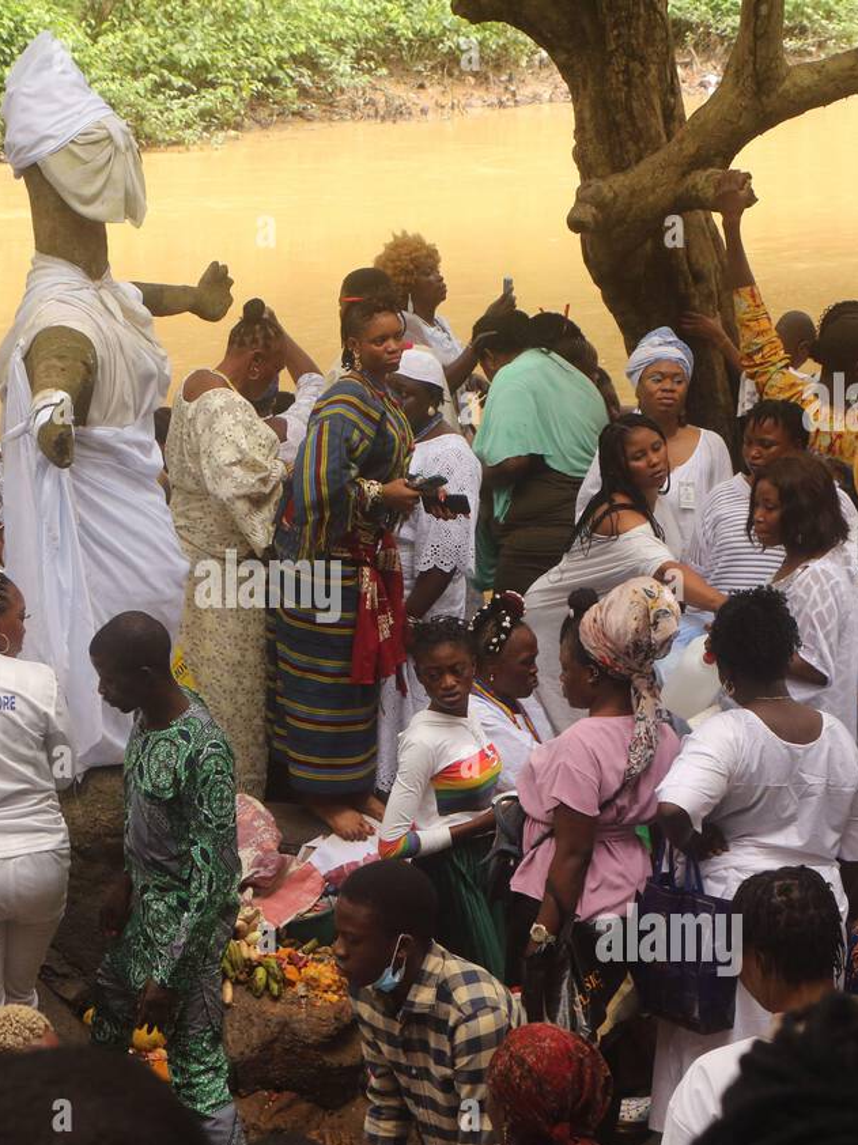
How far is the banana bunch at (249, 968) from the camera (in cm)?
520.7
